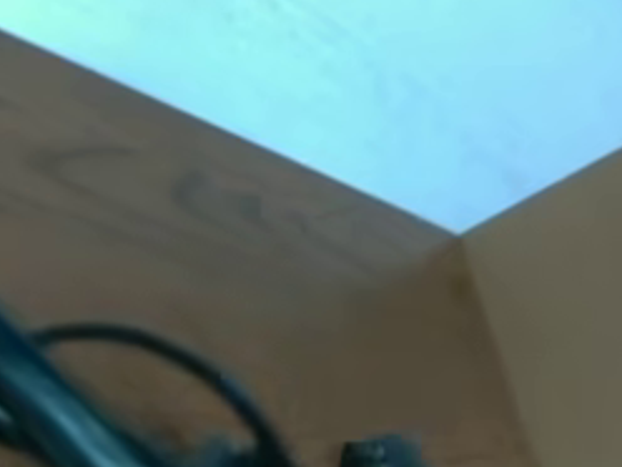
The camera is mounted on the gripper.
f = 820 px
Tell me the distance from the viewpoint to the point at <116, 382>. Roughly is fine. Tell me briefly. The camera is 52cm from the point at <116, 382>.
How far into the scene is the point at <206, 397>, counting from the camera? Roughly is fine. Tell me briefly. It's 59cm away.
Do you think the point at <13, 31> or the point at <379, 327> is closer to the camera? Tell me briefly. That would be the point at <13, 31>.
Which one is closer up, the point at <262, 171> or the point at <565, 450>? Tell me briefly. The point at <262, 171>, by the look of it.
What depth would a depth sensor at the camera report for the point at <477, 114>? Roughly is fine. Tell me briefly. Depth: 86cm.
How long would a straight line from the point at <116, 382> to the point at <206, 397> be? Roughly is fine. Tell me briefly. Roughly 8cm.
